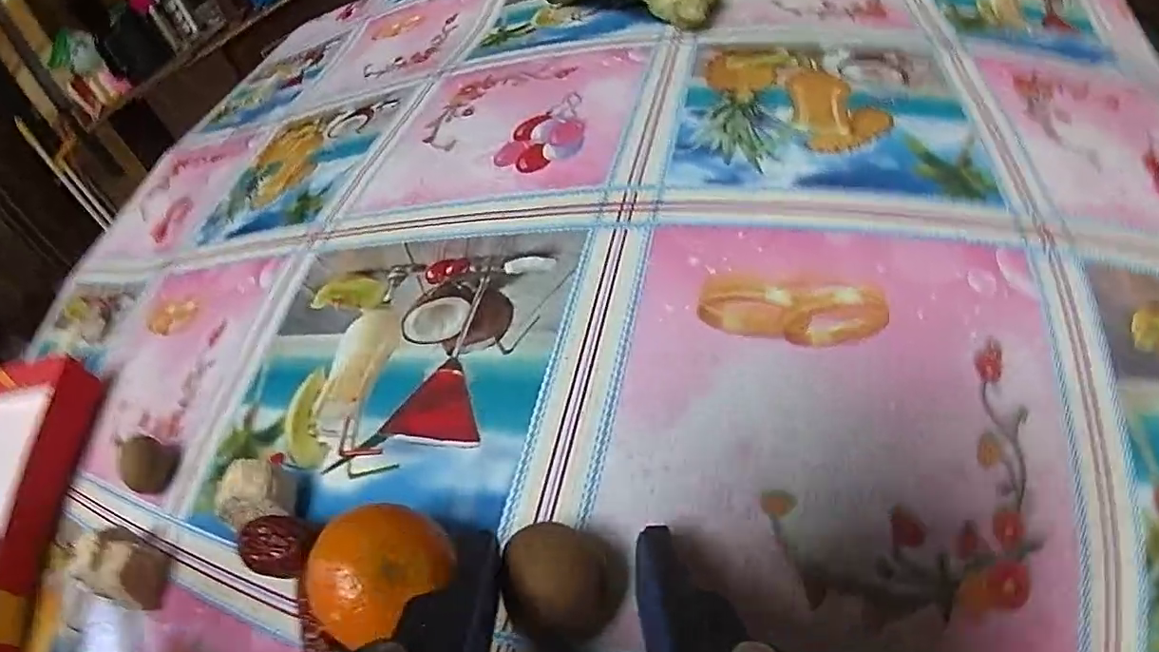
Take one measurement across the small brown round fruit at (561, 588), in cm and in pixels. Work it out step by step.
Actual size ≈ 2.5 cm
Endpoints: (559, 524), (564, 642)
Size in pixels = √((564 − 559)² + (642 − 524)²) = 118 px
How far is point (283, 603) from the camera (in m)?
0.146
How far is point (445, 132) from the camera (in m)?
0.261
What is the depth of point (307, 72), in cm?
40.7
